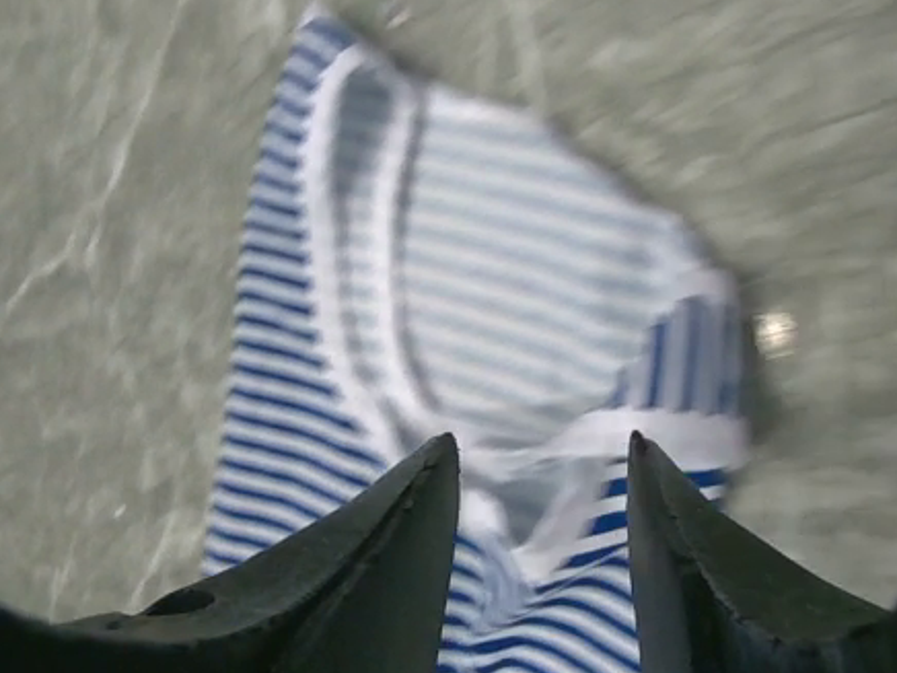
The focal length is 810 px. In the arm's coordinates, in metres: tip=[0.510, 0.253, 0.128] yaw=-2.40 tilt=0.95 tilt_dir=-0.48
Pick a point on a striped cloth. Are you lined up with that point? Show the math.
Striped cloth: at (449, 274)
Going straight down, the gripper lands at: (710, 417)
Offset right in the image ≈ -0.092 m
Offset up in the image ≈ 0.048 m
Image right, in the arm's axes = (cos(yaw), sin(yaw)) = (cos(-2.40), sin(-2.40)) = (-0.737, -0.675)
Image up, in the arm's axes = (-sin(yaw), cos(yaw)) = (0.675, -0.737)
Move = offset right × image right + offset up × image up = -0.092 × (-0.737, -0.675) + 0.048 × (0.675, -0.737) = (0.100, 0.027) m
Target = tip + move = (0.510, 0.253) + (0.100, 0.027) = (0.610, 0.280) m
Length of the move = √(0.100² + 0.027²) = 0.104 m
Lined up (within 0.02 m)? 0.104 ≥ 0.02, so no
